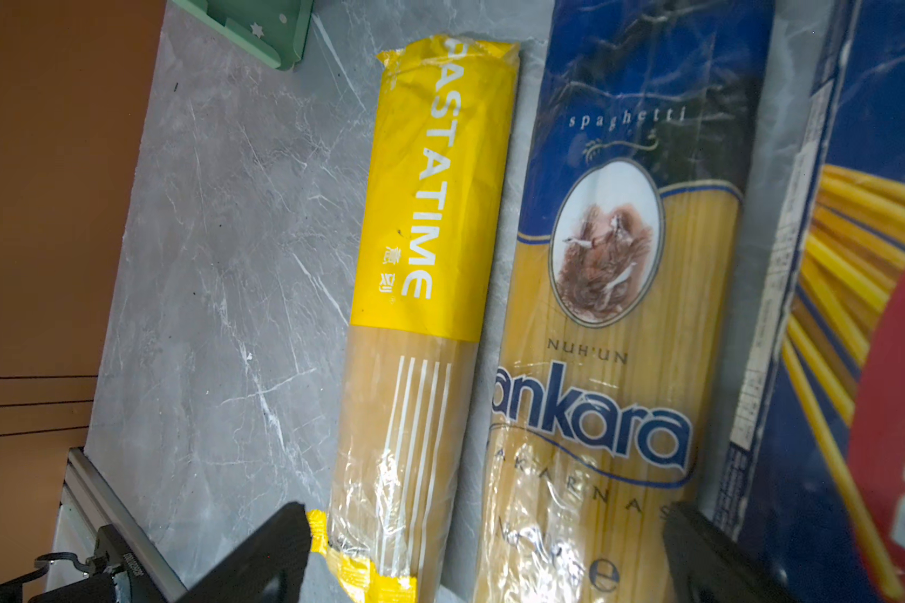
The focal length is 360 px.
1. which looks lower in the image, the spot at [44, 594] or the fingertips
The spot at [44, 594]
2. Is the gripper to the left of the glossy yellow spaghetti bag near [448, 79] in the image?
No
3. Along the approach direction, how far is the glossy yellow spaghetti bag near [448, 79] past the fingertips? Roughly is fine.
Approx. 15 cm
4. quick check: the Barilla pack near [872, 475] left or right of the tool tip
Right
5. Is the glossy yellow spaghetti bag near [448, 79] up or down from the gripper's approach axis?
Up
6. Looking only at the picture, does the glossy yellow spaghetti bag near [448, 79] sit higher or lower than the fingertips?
Higher
